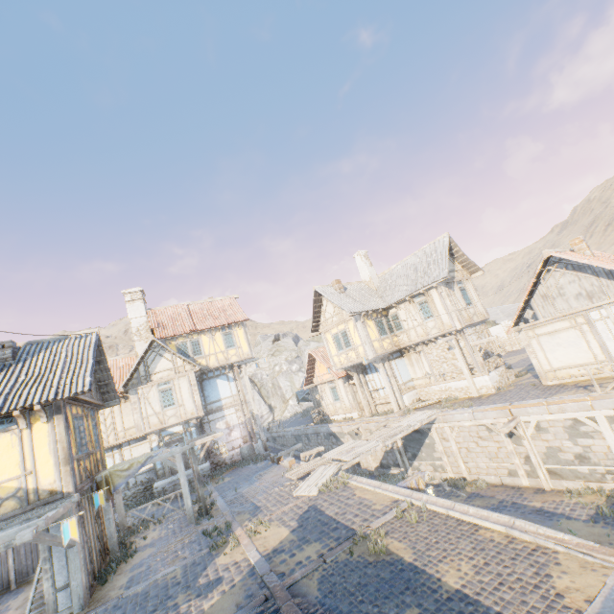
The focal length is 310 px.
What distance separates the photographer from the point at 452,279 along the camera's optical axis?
780 inches

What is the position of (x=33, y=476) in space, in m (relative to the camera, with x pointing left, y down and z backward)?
(8.21, 5.08, -9.20)

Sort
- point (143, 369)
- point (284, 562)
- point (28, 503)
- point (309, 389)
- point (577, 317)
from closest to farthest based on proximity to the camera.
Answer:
point (284, 562), point (28, 503), point (577, 317), point (143, 369), point (309, 389)

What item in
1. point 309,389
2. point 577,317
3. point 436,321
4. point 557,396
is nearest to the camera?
point 557,396

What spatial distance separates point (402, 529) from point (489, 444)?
9666mm

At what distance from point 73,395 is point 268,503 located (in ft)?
26.1

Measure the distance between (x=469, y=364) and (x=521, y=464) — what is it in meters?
6.13

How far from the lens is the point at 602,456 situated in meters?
11.3

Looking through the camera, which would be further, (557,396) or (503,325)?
(503,325)

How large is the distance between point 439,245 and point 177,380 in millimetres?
19857

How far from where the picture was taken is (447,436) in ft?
53.1

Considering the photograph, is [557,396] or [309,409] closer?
[557,396]

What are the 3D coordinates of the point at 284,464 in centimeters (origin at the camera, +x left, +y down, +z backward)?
(121, 844, -1642)

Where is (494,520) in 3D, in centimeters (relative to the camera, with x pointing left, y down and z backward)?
(-394, 448, -645)

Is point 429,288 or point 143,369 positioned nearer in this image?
point 429,288

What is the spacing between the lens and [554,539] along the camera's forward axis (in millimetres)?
5430

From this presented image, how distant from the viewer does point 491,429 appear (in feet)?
47.1

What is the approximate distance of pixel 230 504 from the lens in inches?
527

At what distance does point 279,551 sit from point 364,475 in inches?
556

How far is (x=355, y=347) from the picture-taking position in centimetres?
2073

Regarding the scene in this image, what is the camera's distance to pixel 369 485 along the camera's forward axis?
10164 mm

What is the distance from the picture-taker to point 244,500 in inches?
523

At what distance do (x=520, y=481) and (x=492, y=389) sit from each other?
16.7ft
